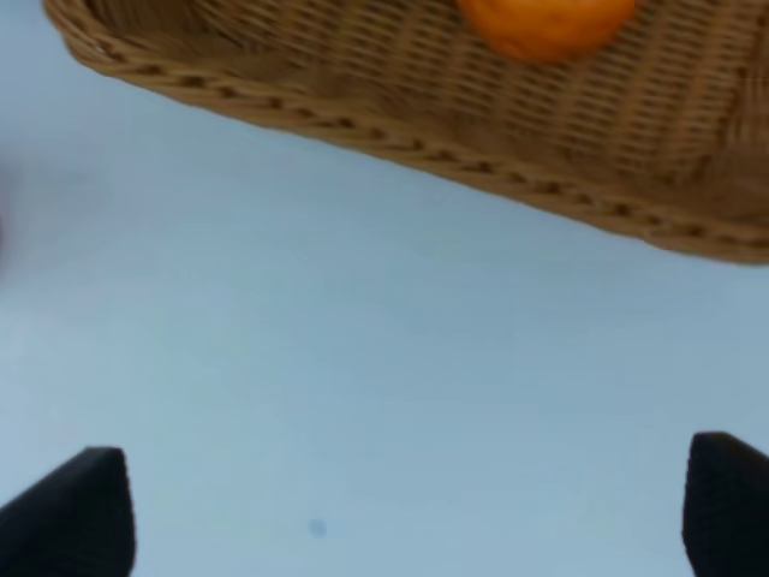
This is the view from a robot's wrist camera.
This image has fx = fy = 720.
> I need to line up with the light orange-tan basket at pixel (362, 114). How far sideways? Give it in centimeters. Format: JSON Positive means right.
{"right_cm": -1.1}
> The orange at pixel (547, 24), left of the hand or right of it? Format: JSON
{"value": "right"}
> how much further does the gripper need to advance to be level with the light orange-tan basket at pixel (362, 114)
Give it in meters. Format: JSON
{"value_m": 0.157}
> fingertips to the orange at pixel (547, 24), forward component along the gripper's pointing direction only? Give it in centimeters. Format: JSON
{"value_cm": 18.0}
